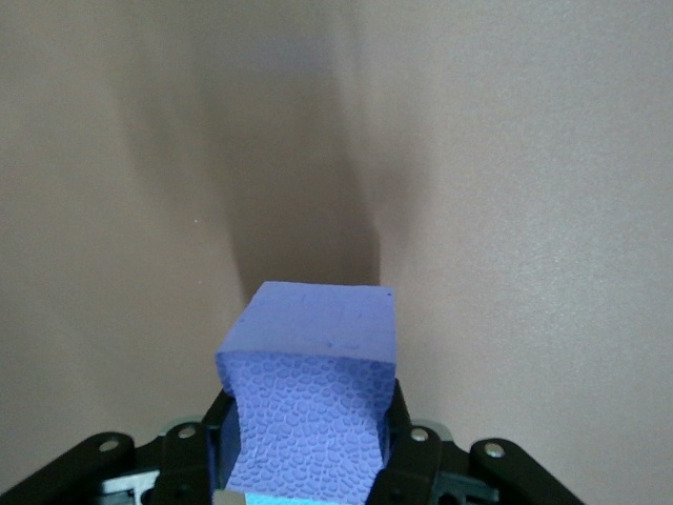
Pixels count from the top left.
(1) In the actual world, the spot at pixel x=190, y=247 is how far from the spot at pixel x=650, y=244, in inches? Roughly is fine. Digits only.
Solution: 9
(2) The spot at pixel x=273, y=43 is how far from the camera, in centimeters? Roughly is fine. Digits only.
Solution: 18
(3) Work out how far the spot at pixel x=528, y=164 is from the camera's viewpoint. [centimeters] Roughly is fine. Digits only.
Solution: 17
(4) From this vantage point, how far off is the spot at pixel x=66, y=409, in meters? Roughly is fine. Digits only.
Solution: 0.29
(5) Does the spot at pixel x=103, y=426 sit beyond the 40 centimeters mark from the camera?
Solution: no
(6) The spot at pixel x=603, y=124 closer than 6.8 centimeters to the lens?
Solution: no
